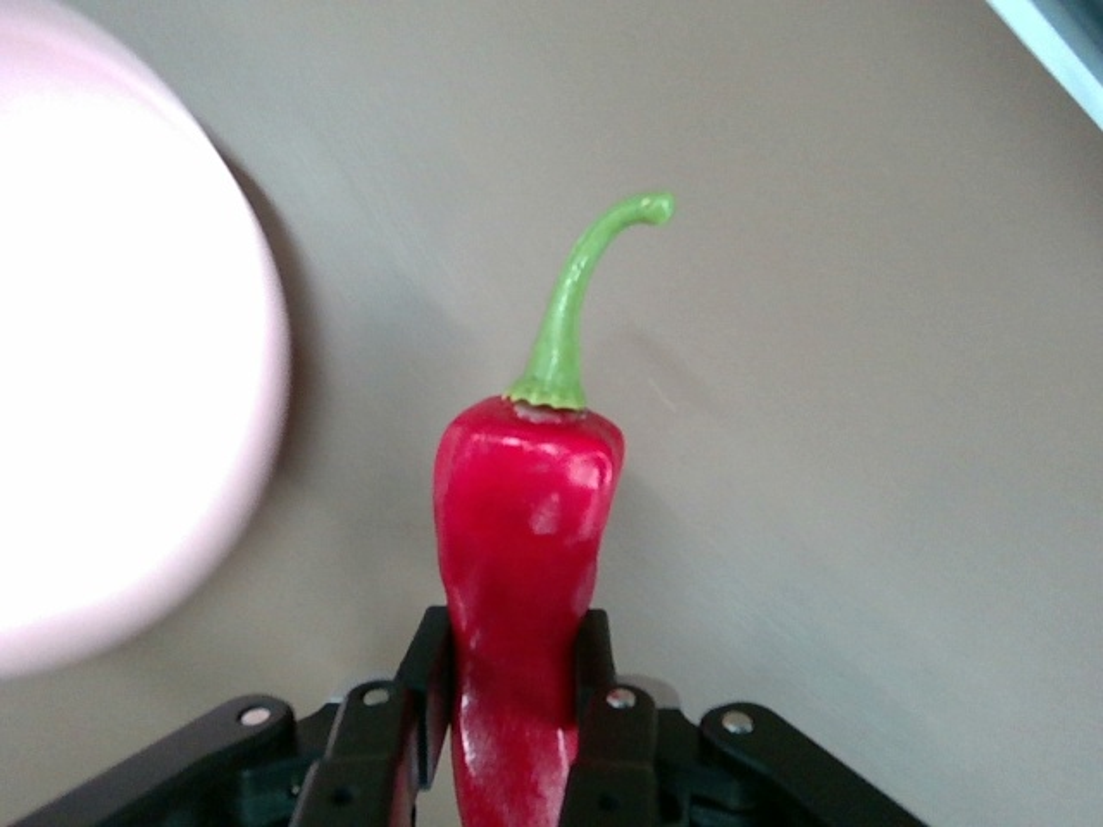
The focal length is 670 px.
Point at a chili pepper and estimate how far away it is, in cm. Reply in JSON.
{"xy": [517, 603], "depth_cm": 13.4}
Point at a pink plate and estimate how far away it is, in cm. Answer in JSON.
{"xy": [123, 448], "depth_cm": 21.4}
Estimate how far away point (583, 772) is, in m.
0.091
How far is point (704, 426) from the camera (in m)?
0.241
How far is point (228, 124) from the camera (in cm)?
21.9
